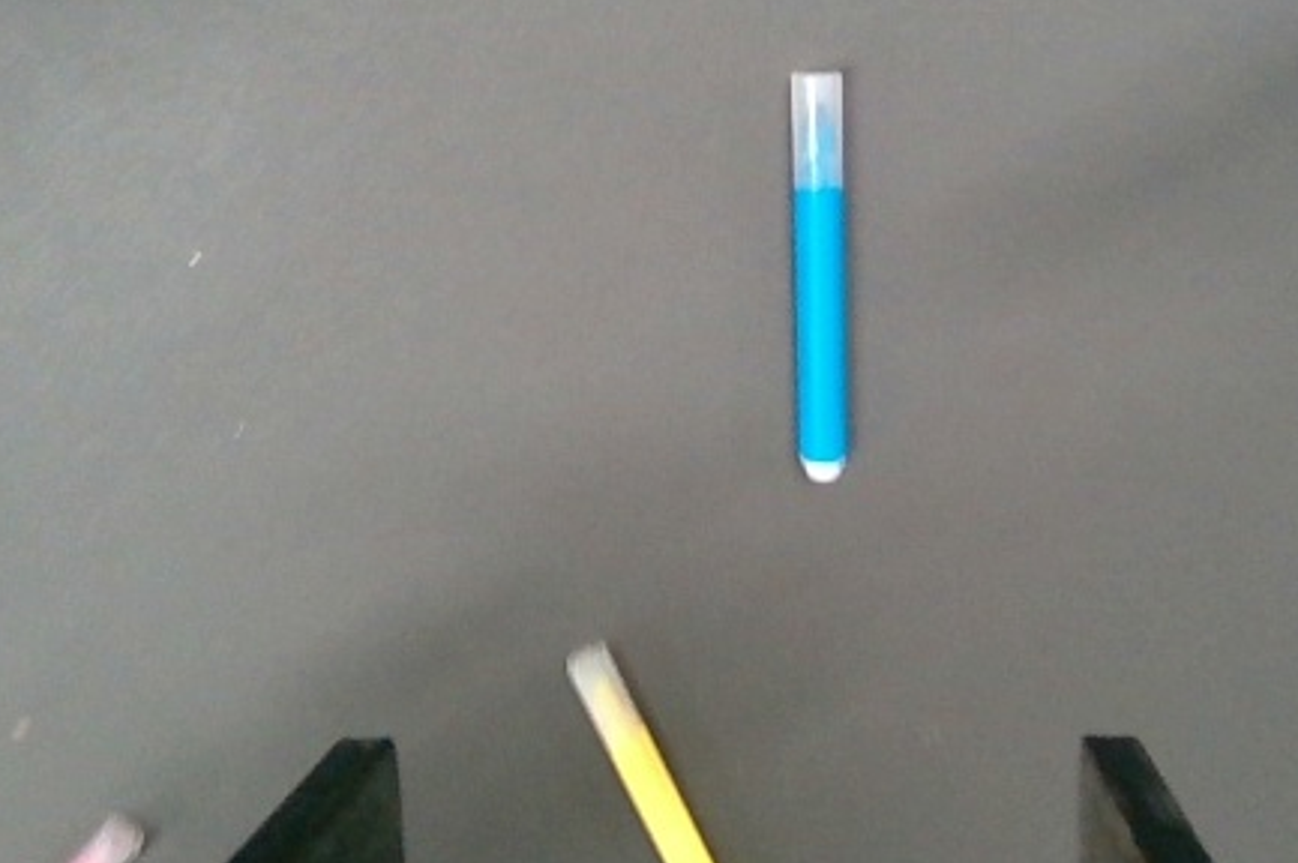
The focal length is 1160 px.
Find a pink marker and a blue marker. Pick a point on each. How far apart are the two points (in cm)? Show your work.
Pink marker: at (115, 846), depth ≈ 43.3 cm
Blue marker: at (816, 88), depth ≈ 35.7 cm
Gap across the image ≈ 37.4 cm
Depth gap = 43.3 - 35.7 = 7.6 cm
Straight-line distance = √(gap across the image² + depth gap²) = √(37.4² + 7.6²) = 38.2 cm
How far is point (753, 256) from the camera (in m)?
0.376
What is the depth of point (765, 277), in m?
0.378
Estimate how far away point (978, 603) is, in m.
0.423
